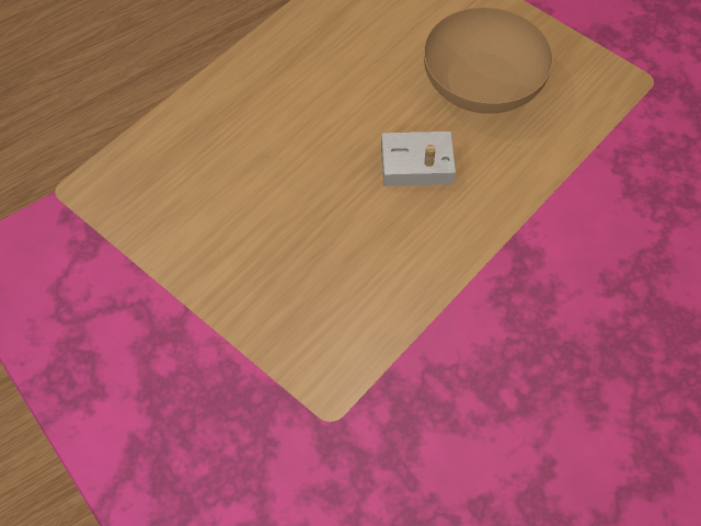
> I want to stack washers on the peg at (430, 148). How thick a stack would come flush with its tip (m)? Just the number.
0.026
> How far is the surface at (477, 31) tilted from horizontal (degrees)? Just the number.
47
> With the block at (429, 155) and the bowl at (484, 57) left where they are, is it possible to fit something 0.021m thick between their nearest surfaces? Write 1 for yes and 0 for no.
1
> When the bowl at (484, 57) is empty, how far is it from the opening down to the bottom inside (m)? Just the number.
0.045
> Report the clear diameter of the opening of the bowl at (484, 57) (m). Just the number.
0.151
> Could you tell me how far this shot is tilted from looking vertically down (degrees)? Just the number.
31
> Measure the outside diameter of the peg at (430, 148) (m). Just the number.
0.011
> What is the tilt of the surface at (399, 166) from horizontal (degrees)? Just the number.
0
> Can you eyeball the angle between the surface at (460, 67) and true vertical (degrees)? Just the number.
90
